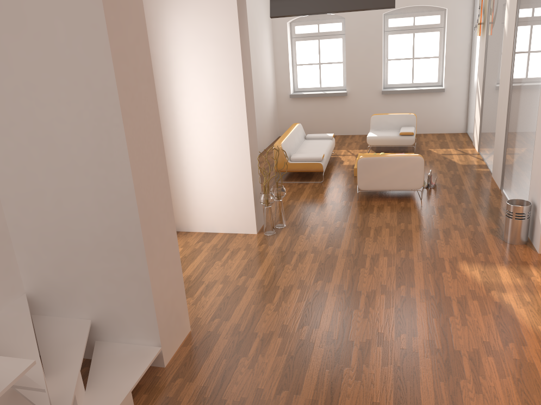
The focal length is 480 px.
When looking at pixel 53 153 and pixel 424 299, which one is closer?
pixel 53 153

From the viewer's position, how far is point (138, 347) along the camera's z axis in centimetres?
368

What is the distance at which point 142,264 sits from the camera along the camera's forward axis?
3441mm

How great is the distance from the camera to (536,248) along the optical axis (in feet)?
16.8

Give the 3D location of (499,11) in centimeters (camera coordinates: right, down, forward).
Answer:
(350, -292, 736)

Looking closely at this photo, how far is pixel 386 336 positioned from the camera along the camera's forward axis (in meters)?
3.89

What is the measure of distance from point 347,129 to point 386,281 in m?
7.07

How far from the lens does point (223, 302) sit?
4569 millimetres

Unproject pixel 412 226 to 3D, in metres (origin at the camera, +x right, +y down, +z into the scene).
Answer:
(1.76, 0.29, 5.97)

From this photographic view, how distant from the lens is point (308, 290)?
184 inches

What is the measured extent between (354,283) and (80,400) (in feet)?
8.72

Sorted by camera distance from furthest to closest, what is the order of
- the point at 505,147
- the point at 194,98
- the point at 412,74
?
the point at 412,74 > the point at 505,147 > the point at 194,98

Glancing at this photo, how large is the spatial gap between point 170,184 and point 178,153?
433mm

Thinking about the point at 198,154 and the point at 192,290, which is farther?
the point at 198,154

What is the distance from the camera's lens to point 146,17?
5493mm

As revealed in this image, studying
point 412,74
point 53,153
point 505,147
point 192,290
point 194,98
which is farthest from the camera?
point 412,74

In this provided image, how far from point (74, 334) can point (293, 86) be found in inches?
358

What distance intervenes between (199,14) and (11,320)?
3641mm

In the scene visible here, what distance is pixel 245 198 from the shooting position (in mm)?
5957

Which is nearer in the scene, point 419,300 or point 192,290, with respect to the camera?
point 419,300

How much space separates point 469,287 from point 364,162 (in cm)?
267

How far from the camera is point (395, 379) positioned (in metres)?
3.41

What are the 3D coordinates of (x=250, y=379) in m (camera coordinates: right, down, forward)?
(-0.15, 1.29, 3.53)
